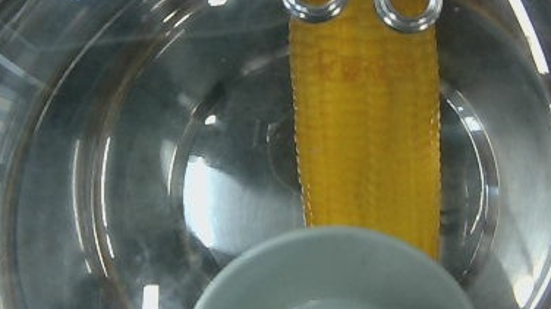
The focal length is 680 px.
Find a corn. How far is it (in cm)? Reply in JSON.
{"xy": [362, 76], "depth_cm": 21.7}
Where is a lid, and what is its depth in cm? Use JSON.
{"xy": [95, 155], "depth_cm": 25.8}
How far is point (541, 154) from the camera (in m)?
0.260
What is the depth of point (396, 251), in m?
0.160
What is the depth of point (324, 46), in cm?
21.9
